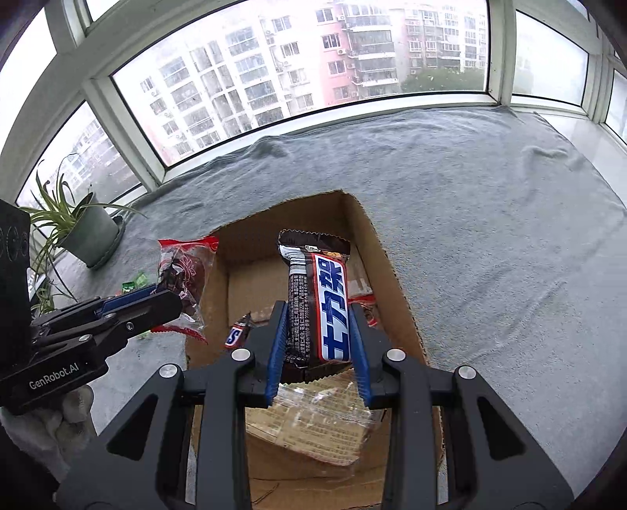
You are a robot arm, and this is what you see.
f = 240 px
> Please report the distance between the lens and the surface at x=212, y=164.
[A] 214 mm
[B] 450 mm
[B]
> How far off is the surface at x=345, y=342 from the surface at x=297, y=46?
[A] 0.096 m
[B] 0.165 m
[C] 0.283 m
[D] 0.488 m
[D]
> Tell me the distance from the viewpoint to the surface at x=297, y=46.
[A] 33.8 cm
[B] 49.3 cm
[A]
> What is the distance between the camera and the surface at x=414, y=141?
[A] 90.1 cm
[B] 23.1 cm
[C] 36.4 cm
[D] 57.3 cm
[C]
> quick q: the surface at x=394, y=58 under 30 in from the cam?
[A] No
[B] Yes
[B]
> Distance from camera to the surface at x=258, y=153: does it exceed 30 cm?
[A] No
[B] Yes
[B]
